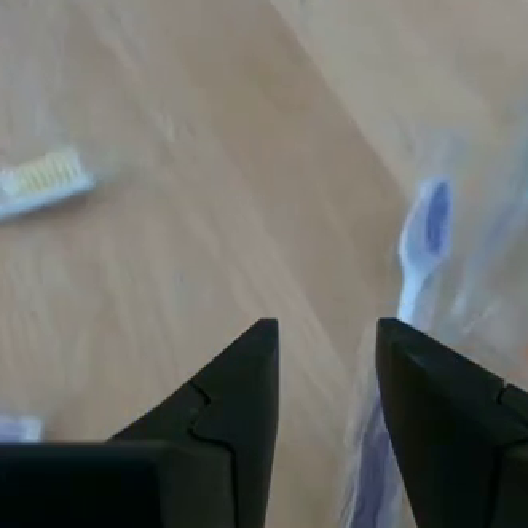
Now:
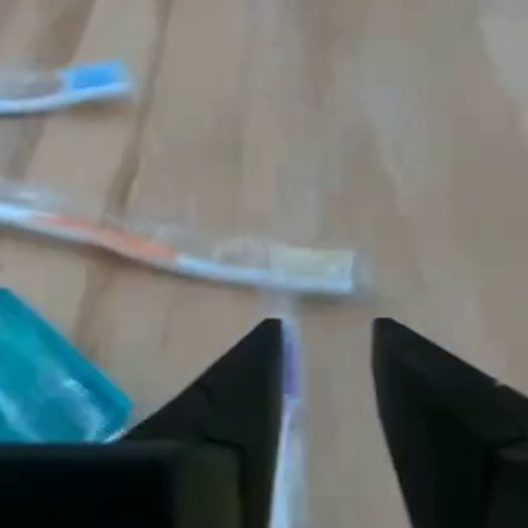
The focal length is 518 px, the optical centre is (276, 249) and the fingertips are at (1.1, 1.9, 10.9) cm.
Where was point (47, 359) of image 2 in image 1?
out of view
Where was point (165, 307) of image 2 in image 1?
out of view
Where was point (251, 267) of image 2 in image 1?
out of view
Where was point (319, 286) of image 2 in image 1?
[61, 193]
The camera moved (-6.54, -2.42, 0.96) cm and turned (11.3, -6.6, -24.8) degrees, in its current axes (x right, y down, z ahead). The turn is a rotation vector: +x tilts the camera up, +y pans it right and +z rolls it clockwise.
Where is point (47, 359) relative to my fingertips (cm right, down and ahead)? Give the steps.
Match in image 1: out of view, so can't triangulate
Depth ≈ 15.6 cm
Right of the camera = (x − centre x) × depth ÷ focal length = (47 − 276) × 15.6 ÷ 518 = -6.9 cm
Down from the camera = (y − centre y) × depth ÷ focal length = (359 − 249) × 15.6 ÷ 518 = 3.3 cm
From the fingertips = (right, down, depth) − fingertips = (-6.9, 3.3, 15.6) − (1.1, 1.9, 10.9) = (-8.0, 1.4, 4.7) cm
Is that point where the fingertips would close? no
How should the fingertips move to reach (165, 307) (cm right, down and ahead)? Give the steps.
Match in image 1: out of view, so can't triangulate
Depth ≈ 18.8 cm
Right of the camera = (x − centre x) × depth ÷ focal length = (165 − 276) × 18.8 ÷ 518 = -4.0 cm
Down from the camera = (y − centre y) × depth ÷ focal length = (307 − 249) × 18.8 ÷ 518 = 2.1 cm
From the fingertips = (right, down, depth) − fingertips = (-4.0, 2.1, 18.8) − (1.1, 1.9, 10.9) = (-5.1, 0.2, 7.9) cm
Is that point where the fingertips would close? no
